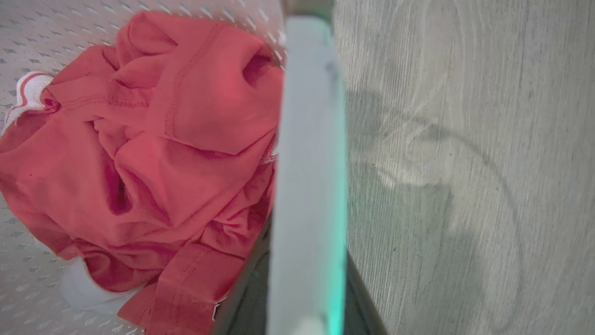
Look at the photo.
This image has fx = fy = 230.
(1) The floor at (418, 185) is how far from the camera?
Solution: 8.0 in.
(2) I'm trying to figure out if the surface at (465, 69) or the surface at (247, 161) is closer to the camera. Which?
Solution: The surface at (247, 161) is in front.
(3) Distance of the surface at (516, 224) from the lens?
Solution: I'd estimate 7.6 in.
